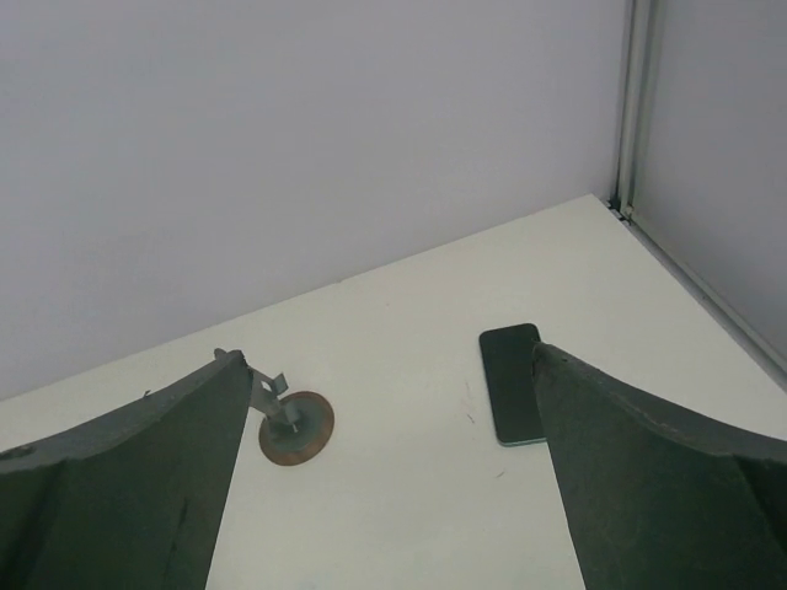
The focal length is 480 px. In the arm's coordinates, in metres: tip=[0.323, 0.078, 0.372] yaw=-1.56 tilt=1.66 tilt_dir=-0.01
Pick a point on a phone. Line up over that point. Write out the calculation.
Phone: pixel (507, 347)
Spot straight below the gripper: below the image
Error right in the image ≈ 0.045 m
Error up in the image ≈ 0.265 m
Image right, in the arm's axes = (cos(yaw), sin(yaw)) = (cos(-1.56), sin(-1.56)) = (0.011, -1.000)
Image up, in the arm's axes = (-sin(yaw), cos(yaw)) = (1.000, 0.011)
Move = error right × image right + error up × image up = 0.045 × (0.011, -1.000) + 0.265 × (1.000, 0.011) = (0.265, -0.042) m
Goal = tip + move = (0.323, 0.078) + (0.265, -0.042) = (0.588, 0.036) m
Distance to move = √(0.265² + (-0.042)²) = 0.268 m
Lined up already (within 0.02 m)? 0.268 ≥ 0.02, so no
